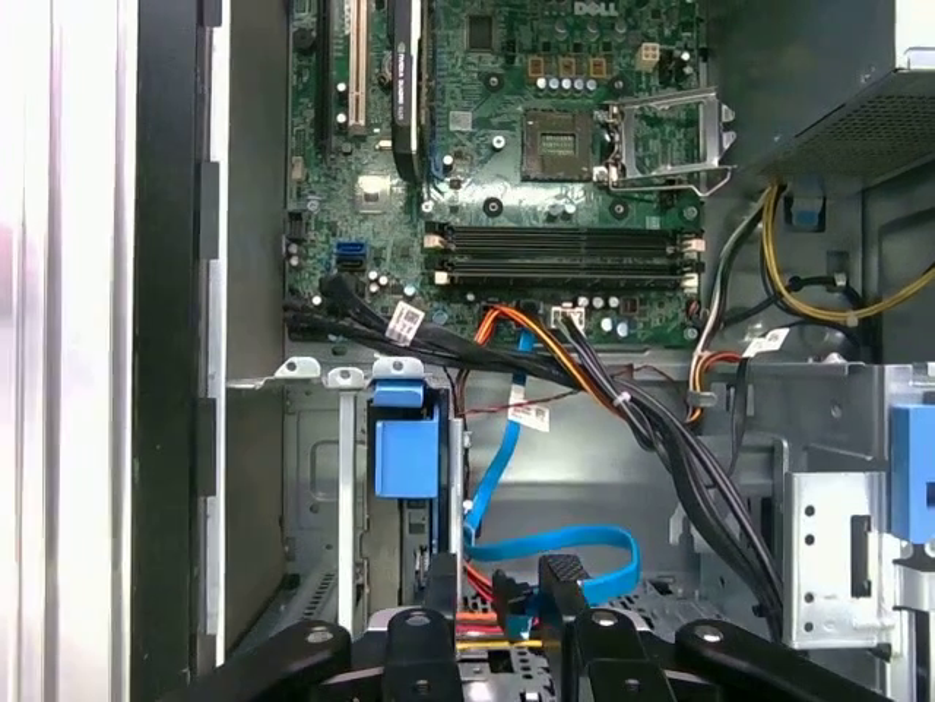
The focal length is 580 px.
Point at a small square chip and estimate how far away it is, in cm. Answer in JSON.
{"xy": [557, 138], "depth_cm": 34.2}
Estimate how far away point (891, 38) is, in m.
0.21
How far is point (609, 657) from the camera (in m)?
0.10
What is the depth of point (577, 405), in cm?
35.9
